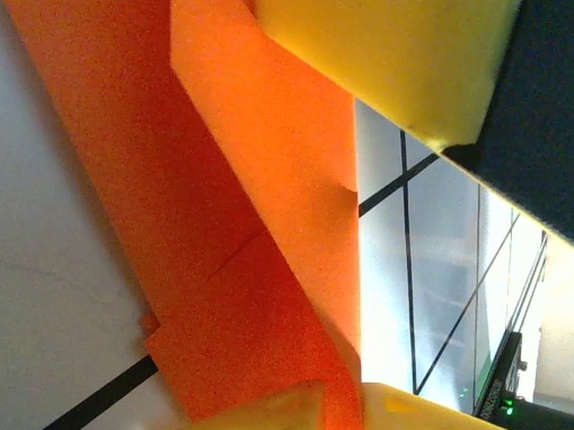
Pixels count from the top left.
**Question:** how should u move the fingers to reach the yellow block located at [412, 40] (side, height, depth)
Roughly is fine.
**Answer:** 7 millimeters to the right; 70 millimeters up; 16 millimeters back.

